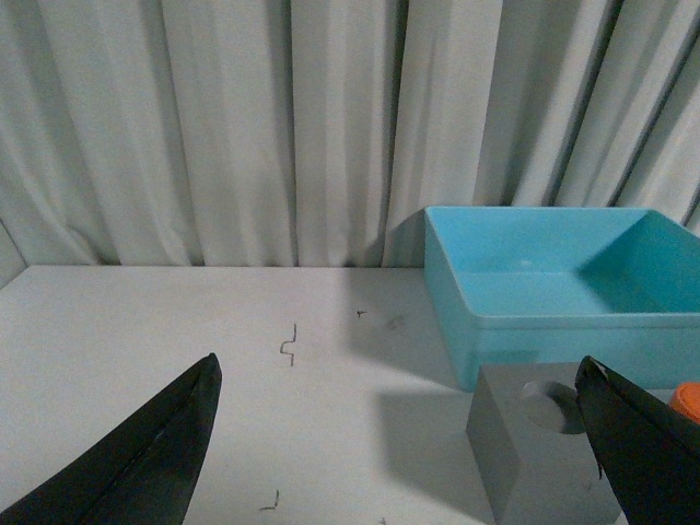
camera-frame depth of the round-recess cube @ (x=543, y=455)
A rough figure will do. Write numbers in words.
twenty-eight centimetres
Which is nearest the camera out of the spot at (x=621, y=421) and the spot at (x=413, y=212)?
the spot at (x=621, y=421)
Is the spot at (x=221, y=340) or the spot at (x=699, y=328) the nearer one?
the spot at (x=699, y=328)
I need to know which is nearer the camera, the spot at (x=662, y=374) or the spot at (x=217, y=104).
the spot at (x=662, y=374)
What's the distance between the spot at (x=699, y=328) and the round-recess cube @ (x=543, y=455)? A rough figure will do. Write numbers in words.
twenty-three centimetres
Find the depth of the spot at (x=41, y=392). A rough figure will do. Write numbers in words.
forty-four centimetres
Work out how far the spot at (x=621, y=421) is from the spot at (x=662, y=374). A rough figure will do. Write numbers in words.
forty-three centimetres
